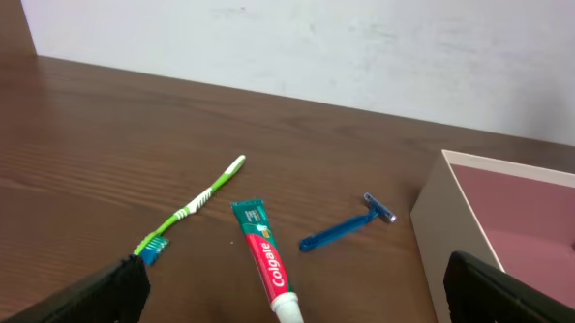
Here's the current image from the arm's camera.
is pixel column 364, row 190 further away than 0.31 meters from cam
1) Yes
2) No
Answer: 1
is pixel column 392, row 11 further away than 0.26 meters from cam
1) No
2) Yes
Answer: 2
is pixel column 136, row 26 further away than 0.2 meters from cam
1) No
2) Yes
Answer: 2
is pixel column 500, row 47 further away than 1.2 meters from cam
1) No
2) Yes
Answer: 1
